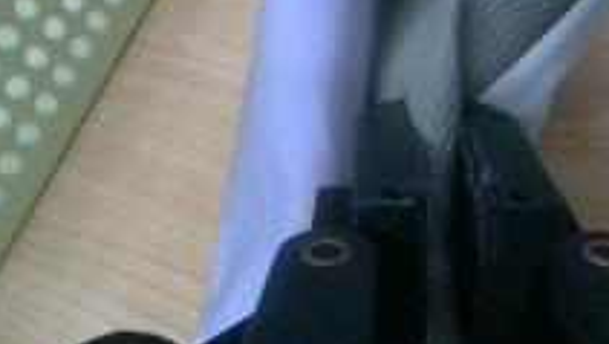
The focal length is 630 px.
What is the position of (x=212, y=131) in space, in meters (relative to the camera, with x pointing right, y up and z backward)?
(-0.037, 0.017, -0.264)

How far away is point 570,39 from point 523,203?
36mm

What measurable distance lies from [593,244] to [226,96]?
211 mm

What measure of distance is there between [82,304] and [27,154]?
74 millimetres

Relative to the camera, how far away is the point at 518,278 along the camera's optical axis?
75 millimetres

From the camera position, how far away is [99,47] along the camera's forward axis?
30.1 cm

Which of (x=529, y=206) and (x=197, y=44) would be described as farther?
(x=197, y=44)

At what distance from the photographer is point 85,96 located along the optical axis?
0.30 meters

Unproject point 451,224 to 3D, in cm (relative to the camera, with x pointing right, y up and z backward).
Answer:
(2.2, -0.7, -9.0)

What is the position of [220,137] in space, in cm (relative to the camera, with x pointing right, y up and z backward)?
(-3.3, 1.5, -26.0)

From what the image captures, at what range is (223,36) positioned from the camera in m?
0.28

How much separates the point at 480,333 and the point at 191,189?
0.19 m

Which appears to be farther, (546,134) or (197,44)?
(197,44)

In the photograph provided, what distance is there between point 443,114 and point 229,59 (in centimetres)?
19.8

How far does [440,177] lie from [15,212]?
0.809ft

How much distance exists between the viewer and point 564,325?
0.06 meters

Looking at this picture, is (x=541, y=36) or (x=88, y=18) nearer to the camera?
(x=541, y=36)

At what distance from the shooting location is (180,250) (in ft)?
0.81

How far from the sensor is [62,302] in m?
0.27

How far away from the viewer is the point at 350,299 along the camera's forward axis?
65 millimetres

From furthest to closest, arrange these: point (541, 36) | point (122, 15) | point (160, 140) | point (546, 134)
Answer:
point (122, 15), point (160, 140), point (546, 134), point (541, 36)

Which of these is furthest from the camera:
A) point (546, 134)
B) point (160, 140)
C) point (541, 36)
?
point (160, 140)

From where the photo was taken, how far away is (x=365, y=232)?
3.04 inches
